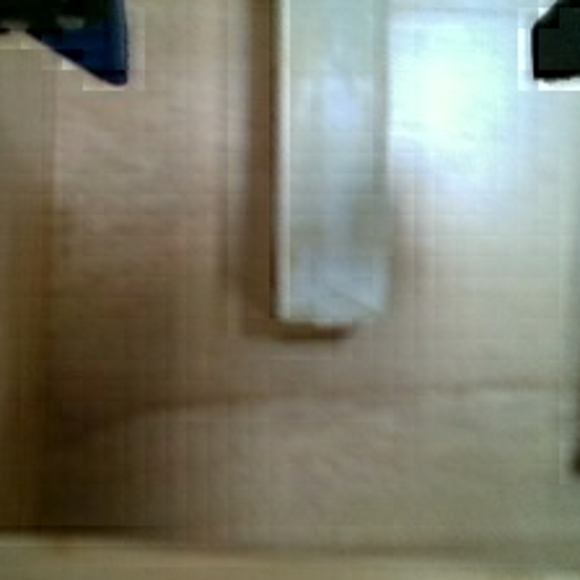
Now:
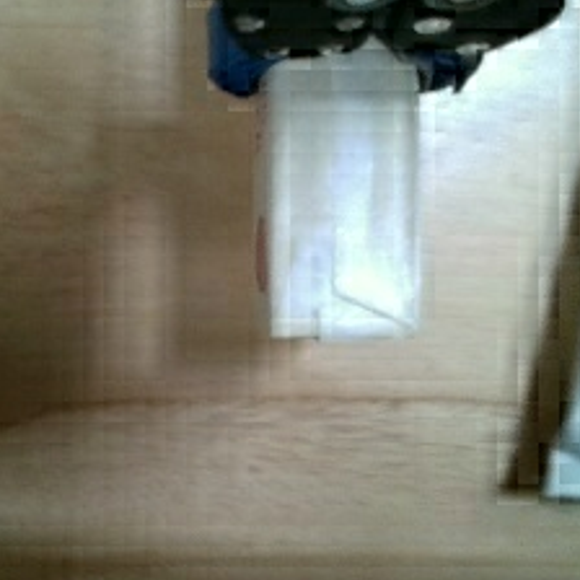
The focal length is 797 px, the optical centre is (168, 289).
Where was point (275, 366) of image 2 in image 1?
[342, 363]
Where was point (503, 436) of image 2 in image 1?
[566, 415]
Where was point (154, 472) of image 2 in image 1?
[236, 468]
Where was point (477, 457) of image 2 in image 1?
[544, 436]
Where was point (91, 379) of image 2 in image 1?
[174, 384]
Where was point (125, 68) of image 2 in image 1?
[187, 108]
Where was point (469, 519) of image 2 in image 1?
[544, 498]
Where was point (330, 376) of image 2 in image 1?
[394, 368]
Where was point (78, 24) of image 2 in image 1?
[145, 75]
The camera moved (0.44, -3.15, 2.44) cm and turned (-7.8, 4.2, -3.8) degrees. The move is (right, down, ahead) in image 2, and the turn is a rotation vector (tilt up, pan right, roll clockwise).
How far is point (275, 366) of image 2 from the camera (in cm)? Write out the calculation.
Match in image 1: (342, 363)
Lens distortion: small
Corrected for the turn = (342, 363) rotated by (7.8, -4.2, 3.8) degrees = (279, 263)
Disparity in y = 263 − 366 = -103 px
Pixels from centre = 263 − 289 = -26 px
Depth = (focal length × move down − pixels from centre × move ahead) / disparity = (797 × (-3.15) − (-26) × 2.44) / (-103) = (-2510.55 − (-63.44)) / (-103) = -2447.11 / (-103) = 23.8 cm
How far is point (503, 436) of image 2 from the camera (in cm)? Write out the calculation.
Match in image 1: (566, 415)
Lens distortion: small
Corrected for the turn = (566, 415) rotated by (7.8, -4.2, 3.8) degrees = (485, 326)
Disparity in y = 326 − 436 = -110 px
Pixels from centre = 326 − 289 = 37 px
Depth = (focal length × move down − pixels from centre × move ahead) / disparity = (797 × (-3.15) − 37 × 2.44) / (-110) = (-2510.55 − 90.28) / (-110) = -2600.83 / (-110) = 23.6 cm
